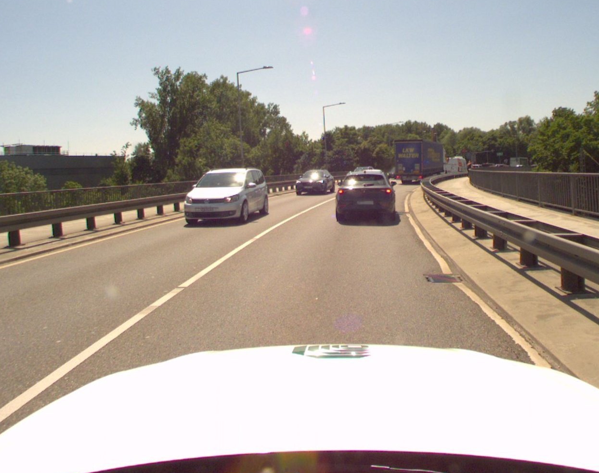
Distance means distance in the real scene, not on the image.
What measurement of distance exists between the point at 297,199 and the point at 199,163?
56.9 metres

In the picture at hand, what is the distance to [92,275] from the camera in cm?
730

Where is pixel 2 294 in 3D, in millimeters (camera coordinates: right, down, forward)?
(-3766, 685, 6328)

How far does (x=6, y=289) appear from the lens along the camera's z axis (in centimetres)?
675

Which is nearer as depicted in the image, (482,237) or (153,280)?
(153,280)

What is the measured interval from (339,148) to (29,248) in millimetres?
66057

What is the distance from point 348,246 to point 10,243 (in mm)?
7182

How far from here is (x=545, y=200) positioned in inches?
503

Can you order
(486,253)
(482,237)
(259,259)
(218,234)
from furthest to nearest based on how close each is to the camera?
1. (218,234)
2. (482,237)
3. (259,259)
4. (486,253)

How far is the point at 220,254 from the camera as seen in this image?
8689mm

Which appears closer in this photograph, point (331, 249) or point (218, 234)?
point (331, 249)

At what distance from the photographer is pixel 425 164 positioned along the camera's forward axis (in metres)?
41.9

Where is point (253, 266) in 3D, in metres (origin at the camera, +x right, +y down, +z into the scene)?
(-0.71, 0.44, 7.52)

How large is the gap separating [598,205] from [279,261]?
6903 millimetres

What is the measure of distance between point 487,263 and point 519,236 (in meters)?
0.97

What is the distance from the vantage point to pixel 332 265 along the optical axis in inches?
291

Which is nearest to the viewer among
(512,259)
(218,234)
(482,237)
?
(512,259)

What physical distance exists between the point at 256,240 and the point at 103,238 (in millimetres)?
3924

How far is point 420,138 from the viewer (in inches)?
1585

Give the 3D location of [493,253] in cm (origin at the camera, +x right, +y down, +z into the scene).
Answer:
(306, 25, 731)

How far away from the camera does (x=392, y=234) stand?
10.6 meters

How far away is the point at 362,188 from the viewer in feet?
41.1
